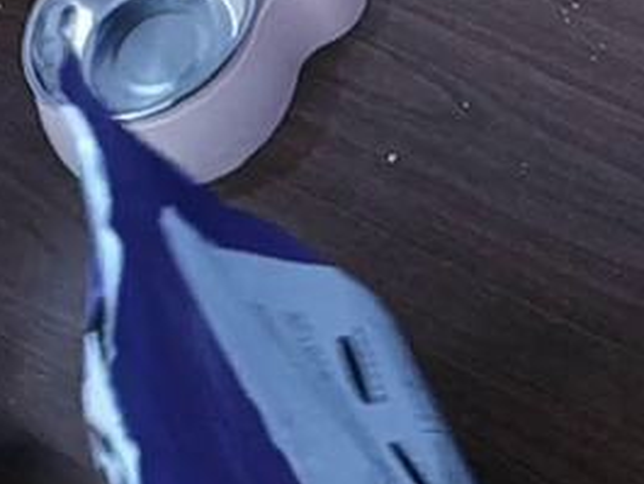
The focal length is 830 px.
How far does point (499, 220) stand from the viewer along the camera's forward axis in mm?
431

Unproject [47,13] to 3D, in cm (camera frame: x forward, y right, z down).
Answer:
(45.9, -16.2, -13.7)

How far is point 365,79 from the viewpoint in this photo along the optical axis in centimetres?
47.5

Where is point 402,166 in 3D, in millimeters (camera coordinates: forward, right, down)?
(451, 44, -41)

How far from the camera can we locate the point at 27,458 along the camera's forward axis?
416 millimetres

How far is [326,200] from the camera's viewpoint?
17.67 inches

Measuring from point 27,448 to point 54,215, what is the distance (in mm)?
137

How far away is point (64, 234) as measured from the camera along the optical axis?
464 mm

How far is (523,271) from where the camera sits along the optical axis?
418 mm

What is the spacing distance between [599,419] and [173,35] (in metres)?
0.322

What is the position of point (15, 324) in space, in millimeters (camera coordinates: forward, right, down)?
(447, -175, 44)

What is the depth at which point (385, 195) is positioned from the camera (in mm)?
445

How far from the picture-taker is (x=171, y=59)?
1.558ft

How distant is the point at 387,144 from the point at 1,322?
0.793 feet

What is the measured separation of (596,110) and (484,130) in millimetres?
66

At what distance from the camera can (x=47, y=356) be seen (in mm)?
437

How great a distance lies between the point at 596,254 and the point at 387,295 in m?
0.112
